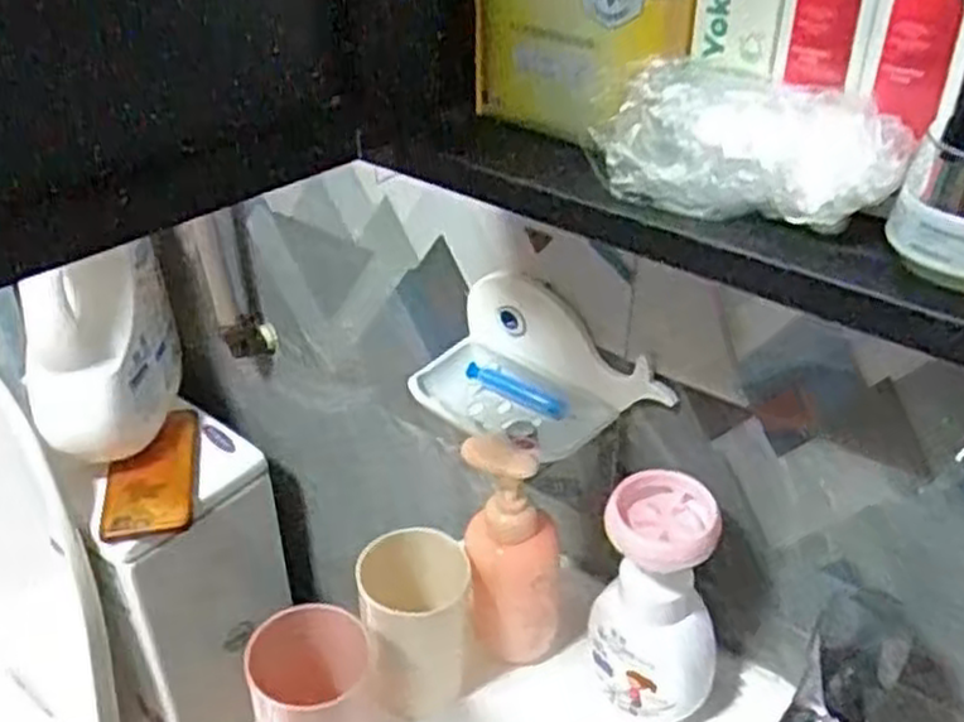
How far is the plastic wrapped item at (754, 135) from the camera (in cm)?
40.1
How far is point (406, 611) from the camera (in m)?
0.590
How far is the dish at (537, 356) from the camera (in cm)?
60.7
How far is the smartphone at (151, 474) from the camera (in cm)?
84.5
